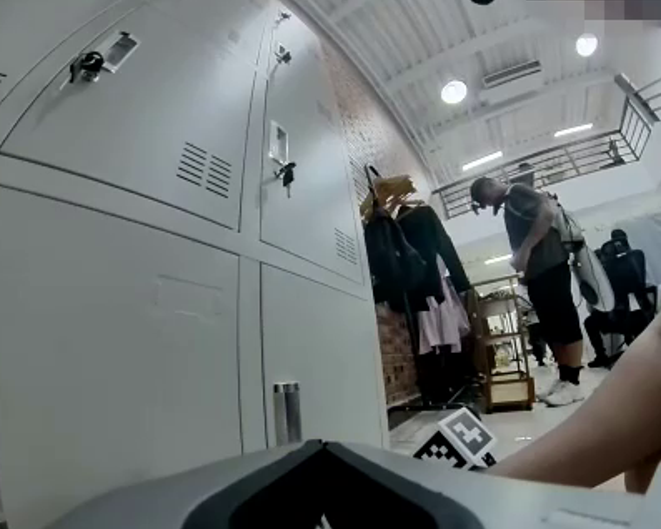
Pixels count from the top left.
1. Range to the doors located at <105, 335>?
14.7 cm
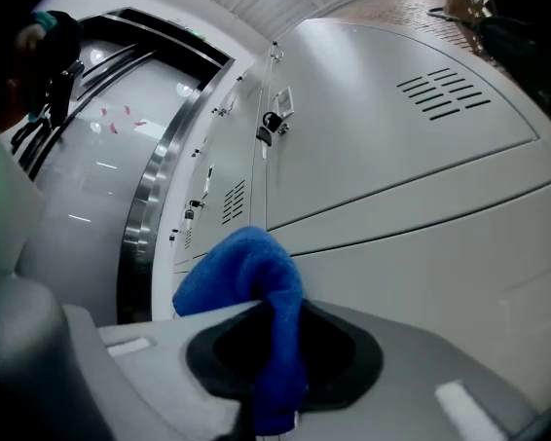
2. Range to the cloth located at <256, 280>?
9.6 cm
